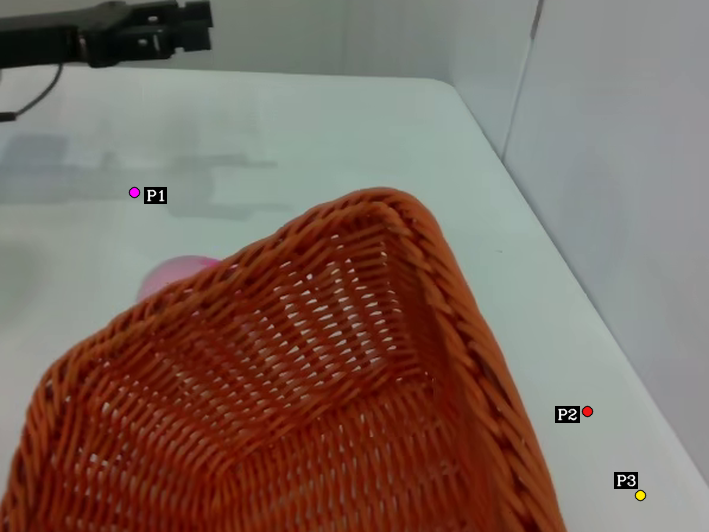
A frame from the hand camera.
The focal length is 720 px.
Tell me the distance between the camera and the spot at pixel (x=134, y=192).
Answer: 57.8 cm.
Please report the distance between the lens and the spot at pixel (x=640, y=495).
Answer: It's 38.6 cm away.
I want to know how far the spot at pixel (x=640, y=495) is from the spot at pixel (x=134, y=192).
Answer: Close to 42.1 cm.
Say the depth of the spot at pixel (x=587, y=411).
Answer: Roughly 43.1 cm.
